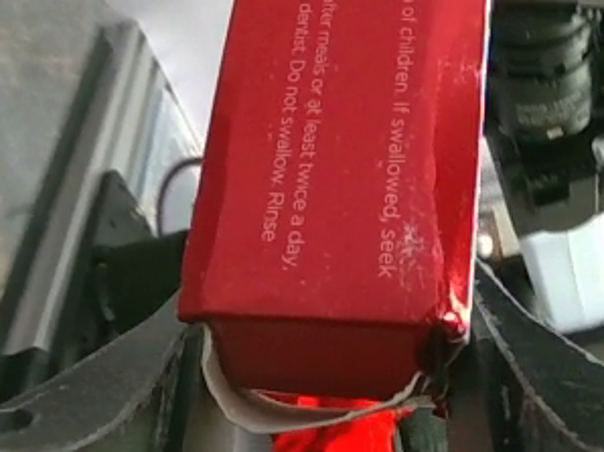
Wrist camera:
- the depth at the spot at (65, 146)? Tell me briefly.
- I'd say 53.5 cm.
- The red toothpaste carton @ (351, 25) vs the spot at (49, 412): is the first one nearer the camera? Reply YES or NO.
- NO.
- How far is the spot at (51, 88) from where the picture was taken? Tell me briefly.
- The depth is 53.2 cm.
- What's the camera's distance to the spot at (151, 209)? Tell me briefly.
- About 64.6 cm.
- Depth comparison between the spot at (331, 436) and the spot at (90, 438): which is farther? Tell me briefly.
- The spot at (331, 436), I'd say.
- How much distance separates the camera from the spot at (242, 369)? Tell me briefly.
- I'd say 11.6 cm.
